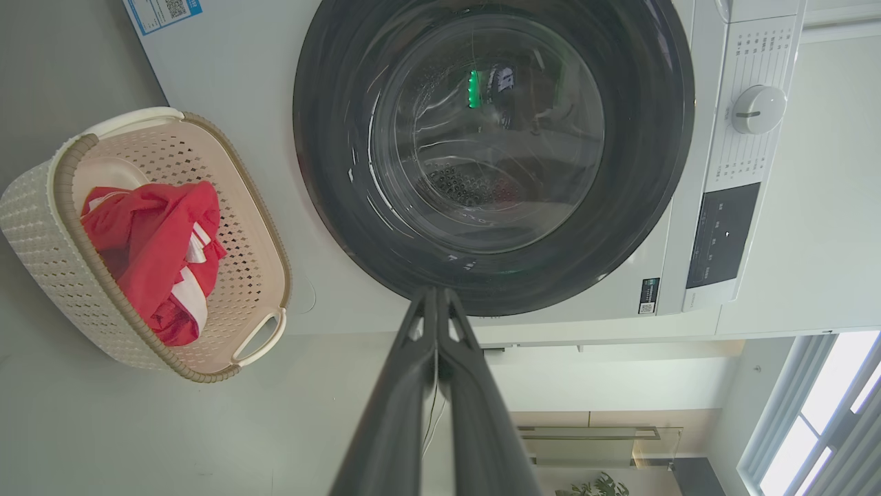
will need to grip the dial, how wide is it
Answer in millimeters. 54 mm.
Need depth of the basket from the camera. Answer in millimeters. 387 mm.
What's the as-the-crow-flies distance from the white washing machine at column 506, row 150 to the dial at column 760, row 107, in millimeters? 284 mm.
